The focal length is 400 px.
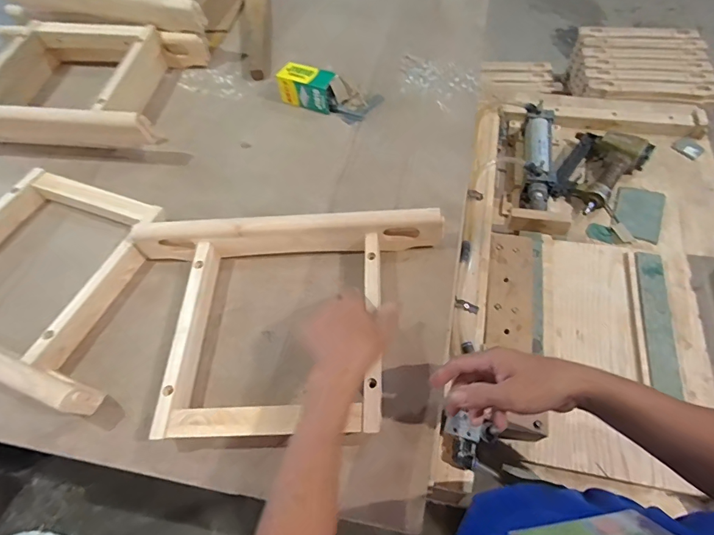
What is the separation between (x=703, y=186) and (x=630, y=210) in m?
0.206

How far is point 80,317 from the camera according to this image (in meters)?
0.648

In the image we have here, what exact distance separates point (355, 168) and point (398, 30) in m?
0.482

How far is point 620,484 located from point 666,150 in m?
0.750

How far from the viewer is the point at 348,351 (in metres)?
0.469

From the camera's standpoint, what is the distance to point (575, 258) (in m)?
0.775

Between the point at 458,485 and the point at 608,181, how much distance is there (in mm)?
695

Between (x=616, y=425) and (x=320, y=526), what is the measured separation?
0.319 meters

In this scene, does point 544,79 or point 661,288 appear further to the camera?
point 544,79

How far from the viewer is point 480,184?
81.0 centimetres

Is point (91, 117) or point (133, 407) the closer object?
point (133, 407)

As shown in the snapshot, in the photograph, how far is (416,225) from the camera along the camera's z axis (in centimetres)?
62.5

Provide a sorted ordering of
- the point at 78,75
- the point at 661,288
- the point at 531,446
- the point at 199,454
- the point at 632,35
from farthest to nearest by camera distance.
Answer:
the point at 632,35 → the point at 78,75 → the point at 661,288 → the point at 531,446 → the point at 199,454

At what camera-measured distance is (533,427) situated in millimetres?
576

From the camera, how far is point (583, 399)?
0.400 meters

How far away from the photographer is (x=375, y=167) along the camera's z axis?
770 mm

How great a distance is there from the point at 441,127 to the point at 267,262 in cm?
44.4

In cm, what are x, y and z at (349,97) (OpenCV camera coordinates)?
(-1.3, -36.7, 87.5)

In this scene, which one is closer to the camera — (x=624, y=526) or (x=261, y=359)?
(x=624, y=526)

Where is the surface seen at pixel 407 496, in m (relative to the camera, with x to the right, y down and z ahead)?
(0.064, 0.284, 0.495)

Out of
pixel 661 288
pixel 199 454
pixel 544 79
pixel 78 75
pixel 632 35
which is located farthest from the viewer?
pixel 544 79

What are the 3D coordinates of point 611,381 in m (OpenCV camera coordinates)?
(0.261, 0.116, 0.394)

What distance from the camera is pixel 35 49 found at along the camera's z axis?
974 mm
